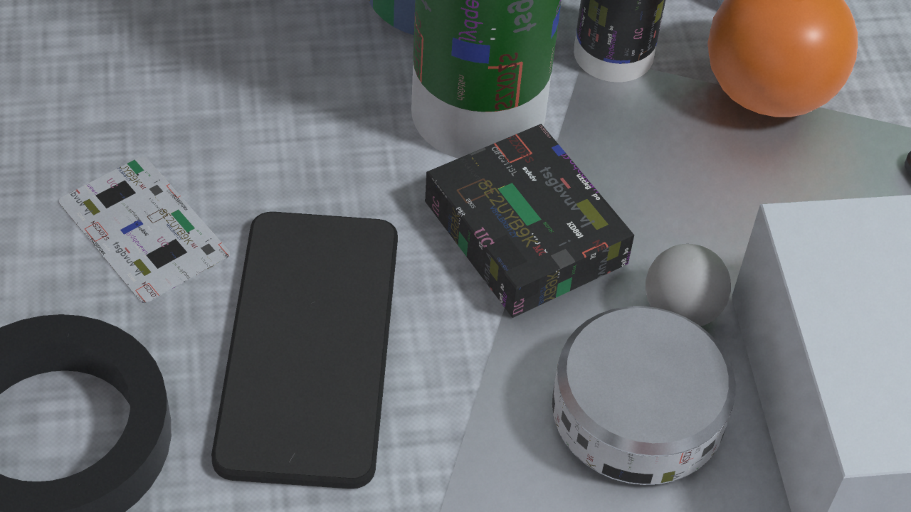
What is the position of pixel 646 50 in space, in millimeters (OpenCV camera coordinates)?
(109, -117, 910)

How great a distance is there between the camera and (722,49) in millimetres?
876

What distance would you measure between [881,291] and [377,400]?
24.3cm

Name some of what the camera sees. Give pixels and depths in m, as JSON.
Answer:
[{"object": "phone", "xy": [307, 352], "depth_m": 0.788}, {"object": "can", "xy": [643, 395], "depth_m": 0.749}]

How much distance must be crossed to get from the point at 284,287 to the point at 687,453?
22.1cm

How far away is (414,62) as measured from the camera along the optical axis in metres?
0.863

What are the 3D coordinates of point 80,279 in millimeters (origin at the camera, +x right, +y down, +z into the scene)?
(-192, 12, 818)

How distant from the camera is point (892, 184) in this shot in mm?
884

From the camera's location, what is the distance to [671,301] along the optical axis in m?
0.790

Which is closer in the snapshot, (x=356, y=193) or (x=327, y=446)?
(x=327, y=446)

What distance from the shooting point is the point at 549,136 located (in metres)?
0.859

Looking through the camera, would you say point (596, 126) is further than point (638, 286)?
Yes

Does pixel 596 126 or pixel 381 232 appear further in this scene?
pixel 596 126

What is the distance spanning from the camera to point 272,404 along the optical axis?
0.768 m

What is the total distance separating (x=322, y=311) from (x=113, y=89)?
0.201m

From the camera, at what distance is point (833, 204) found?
2.532 feet

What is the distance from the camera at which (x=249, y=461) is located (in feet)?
2.454

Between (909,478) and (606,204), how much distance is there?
223mm
